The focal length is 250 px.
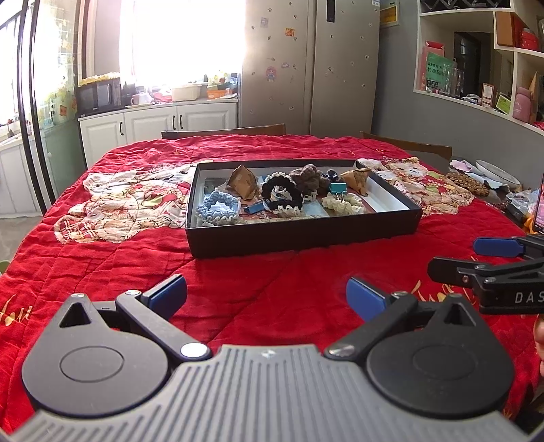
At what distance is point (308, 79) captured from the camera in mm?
1409

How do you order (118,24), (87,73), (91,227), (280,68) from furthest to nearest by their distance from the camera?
1. (87,73)
2. (118,24)
3. (280,68)
4. (91,227)

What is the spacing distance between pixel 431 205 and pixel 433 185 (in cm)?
12.1

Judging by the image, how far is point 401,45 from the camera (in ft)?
3.919

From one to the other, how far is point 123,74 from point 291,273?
7.819ft

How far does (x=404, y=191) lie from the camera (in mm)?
449

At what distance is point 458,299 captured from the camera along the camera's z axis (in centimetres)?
7.6

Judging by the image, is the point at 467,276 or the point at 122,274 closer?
the point at 467,276

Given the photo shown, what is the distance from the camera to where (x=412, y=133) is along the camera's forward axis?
4.201ft

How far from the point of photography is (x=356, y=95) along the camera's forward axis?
1.493 metres

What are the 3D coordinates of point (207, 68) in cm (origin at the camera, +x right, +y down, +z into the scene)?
(-56.3, -133.7, 196.2)

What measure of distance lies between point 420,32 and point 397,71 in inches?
13.19

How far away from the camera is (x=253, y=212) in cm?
35.7

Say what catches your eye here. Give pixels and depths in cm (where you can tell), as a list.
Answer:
- cream scrunchie (342, 203): 34.9 cm
- blue scrunchie (217, 211): 32.1 cm
- shallow black box (306, 234): 29.2 cm
- black scrunchie (282, 193)
- red quilt (101, 272): 24.5 cm

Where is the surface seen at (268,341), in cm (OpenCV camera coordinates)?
(-0.1, 10.3, 19.0)

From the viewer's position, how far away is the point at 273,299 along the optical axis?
23.4cm

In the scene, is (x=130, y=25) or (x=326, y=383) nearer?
(x=326, y=383)

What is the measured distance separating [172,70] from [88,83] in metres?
0.795
